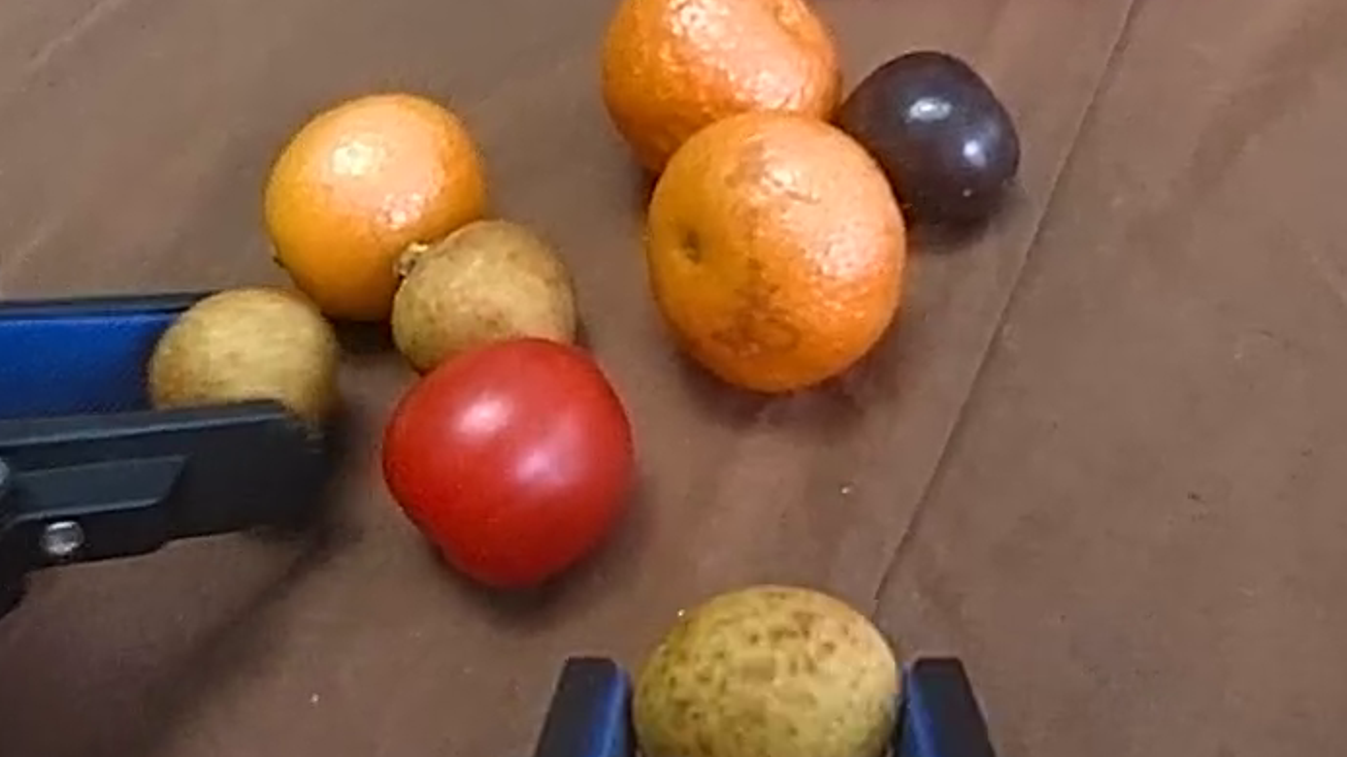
- From this vantage point, how far off is the tomato at (513, 453)?
- 144 mm
- Could you tell me whether the tomato at (513, 453) would fit into a gap 65 mm wide?
- yes
